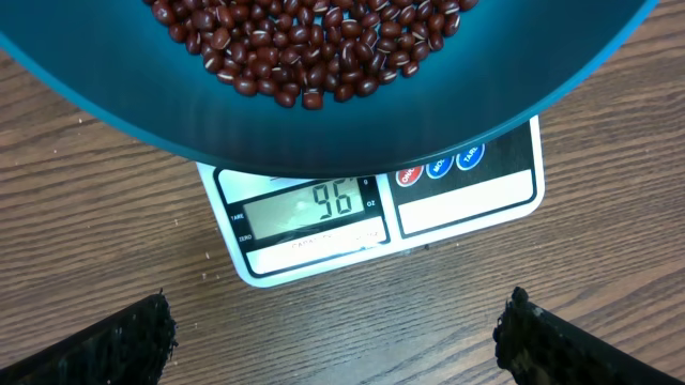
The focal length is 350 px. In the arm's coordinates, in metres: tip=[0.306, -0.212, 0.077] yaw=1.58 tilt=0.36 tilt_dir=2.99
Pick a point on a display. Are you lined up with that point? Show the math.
Display: pixel (326, 201)
Going straight down, the gripper lands at: (333, 250)
Gap right in the image ~ -0.003 m
Gap up in the image ~ 0.023 m
Image right, in the arm's axes = (cos(yaw), sin(yaw)) = (cos(1.58), sin(1.58)) = (-0.009, 1.000)
Image up, in the arm's axes = (-sin(yaw), cos(yaw)) = (-1.000, -0.009)
Move = gap right * image right + gap up * image up = -0.003 * (-0.009, 1.000) + 0.023 * (-1.000, -0.009) = (-0.023, -0.003) m
Goal = tip + move = (0.306, -0.212) + (-0.023, -0.003) = (0.283, -0.215) m
Length of the move = sqrt((-0.023)**2 + (-0.003)**2) = 0.023 m
Lined up (within 0.02 m)? 0.023 >= 0.02, so no
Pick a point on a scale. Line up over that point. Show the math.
Scale: pixel (305, 226)
Going straight down, the gripper lands at: (333, 250)
Gap right in the image ~ -0.013 m
Gap up in the image ~ 0.012 m
Image right, in the arm's axes = (cos(yaw), sin(yaw)) = (cos(1.58), sin(1.58)) = (-0.009, 1.000)
Image up, in the arm's axes = (-sin(yaw), cos(yaw)) = (-1.000, -0.009)
Move = gap right * image right + gap up * image up = -0.013 * (-0.009, 1.000) + 0.012 * (-1.000, -0.009) = (-0.012, -0.013) m
Goal = tip + move = (0.306, -0.212) + (-0.012, -0.013) = (0.294, -0.225) m
Length of the move = sqrt((-0.012)**2 + (-0.013)**2) = 0.018 m
Lined up to begin with (within 0.02 m)? 0.018 < 0.02, so yes
